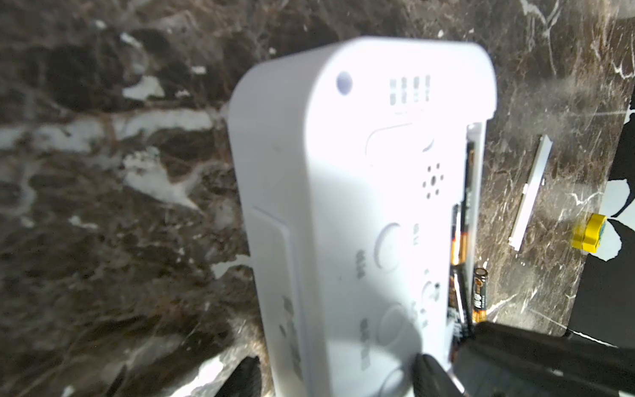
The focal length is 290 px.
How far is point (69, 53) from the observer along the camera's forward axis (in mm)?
68

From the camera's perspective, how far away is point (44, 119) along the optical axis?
6.7 cm

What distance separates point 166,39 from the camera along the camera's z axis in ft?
0.255

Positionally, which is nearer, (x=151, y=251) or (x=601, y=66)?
(x=151, y=251)

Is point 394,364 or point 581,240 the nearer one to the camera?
point 394,364

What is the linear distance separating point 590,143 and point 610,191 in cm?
25.3

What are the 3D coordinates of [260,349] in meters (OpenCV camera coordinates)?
(-0.022, 0.056, 0.112)

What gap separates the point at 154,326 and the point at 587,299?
0.722m

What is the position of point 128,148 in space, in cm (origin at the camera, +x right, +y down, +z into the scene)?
(-4.9, -1.2, 7.7)

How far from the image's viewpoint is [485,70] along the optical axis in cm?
8.3

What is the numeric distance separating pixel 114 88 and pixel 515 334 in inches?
5.82

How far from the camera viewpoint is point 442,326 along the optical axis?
9.8 centimetres

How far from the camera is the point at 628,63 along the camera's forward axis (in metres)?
0.383

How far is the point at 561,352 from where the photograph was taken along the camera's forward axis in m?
0.094

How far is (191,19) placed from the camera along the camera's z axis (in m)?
0.080

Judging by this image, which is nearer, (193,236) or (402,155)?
(402,155)

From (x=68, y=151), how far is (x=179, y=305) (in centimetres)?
4.9

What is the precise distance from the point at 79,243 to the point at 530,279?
381mm

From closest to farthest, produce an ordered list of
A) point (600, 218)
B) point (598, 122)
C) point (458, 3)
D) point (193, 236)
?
point (193, 236)
point (458, 3)
point (598, 122)
point (600, 218)

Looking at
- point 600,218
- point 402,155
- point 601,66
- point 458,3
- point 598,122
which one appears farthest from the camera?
point 600,218

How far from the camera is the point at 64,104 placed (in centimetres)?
6.9

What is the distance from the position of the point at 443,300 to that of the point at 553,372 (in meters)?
0.040

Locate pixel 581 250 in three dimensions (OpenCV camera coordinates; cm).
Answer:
(42.9, 7.9, 44.0)
